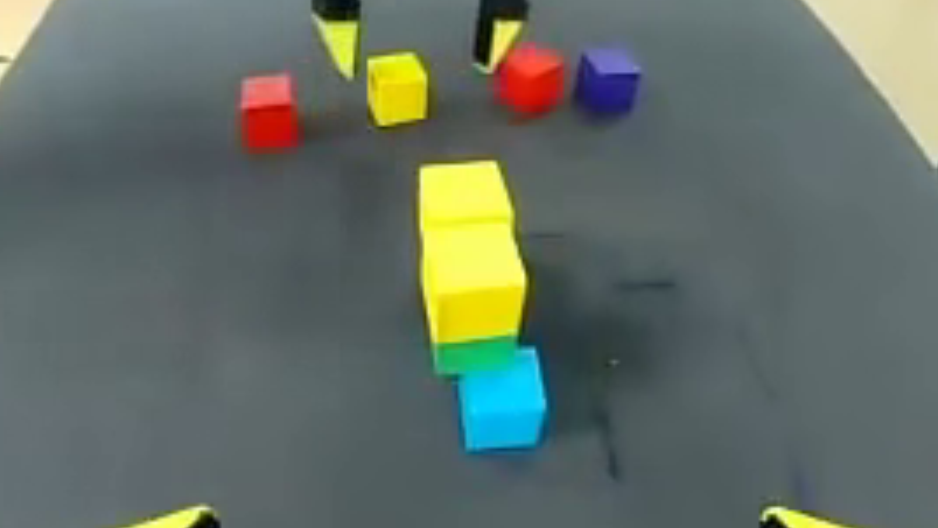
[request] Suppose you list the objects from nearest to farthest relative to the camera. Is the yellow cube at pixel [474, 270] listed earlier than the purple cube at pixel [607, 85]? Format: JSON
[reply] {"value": "yes"}
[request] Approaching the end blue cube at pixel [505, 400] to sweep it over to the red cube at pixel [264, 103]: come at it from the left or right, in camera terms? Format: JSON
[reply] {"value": "right"}
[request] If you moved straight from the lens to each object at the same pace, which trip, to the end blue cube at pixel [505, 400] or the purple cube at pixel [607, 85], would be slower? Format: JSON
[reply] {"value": "the purple cube"}
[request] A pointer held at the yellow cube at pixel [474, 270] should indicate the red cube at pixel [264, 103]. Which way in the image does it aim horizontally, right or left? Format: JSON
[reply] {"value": "left"}
